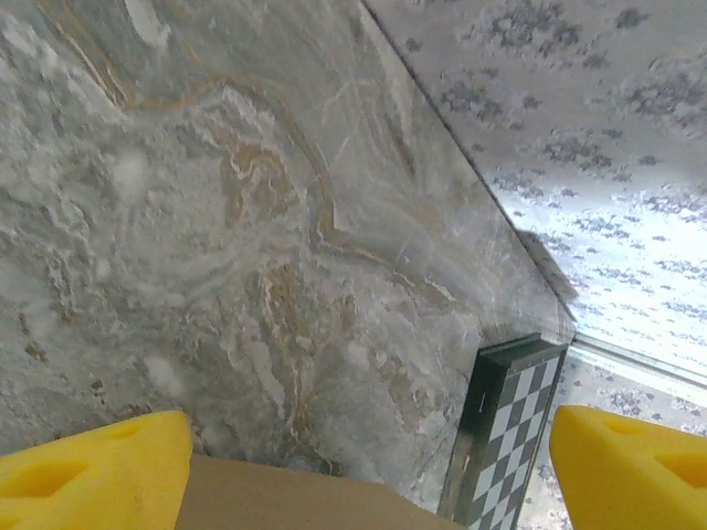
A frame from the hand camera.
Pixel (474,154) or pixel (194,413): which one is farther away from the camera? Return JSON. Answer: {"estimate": "pixel (474,154)"}
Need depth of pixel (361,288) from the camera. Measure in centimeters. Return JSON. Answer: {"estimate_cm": 33.6}
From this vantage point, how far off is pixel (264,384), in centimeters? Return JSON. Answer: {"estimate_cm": 29.3}
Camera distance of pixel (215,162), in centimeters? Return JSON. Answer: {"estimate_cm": 22.9}
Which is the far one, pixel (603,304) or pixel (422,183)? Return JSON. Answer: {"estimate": "pixel (603,304)"}
